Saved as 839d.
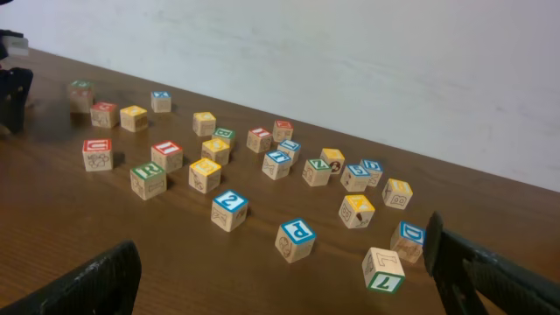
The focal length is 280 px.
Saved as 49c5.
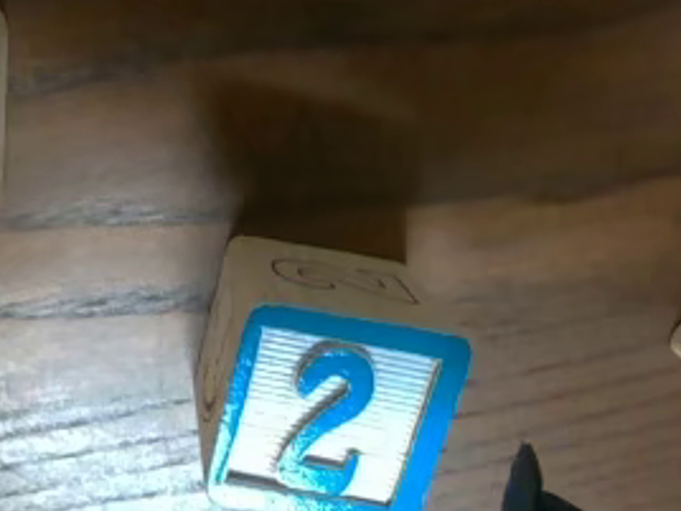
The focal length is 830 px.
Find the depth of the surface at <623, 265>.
14.6 cm.
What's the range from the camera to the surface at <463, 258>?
13.9 cm.
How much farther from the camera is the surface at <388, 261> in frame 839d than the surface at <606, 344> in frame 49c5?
13.8 cm.
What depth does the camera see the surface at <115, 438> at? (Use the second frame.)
13.5 cm.
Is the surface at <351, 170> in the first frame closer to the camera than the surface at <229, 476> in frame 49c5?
No.
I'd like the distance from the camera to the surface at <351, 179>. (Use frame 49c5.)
13.1 cm.
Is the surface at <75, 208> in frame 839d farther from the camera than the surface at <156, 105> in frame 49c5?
Yes.
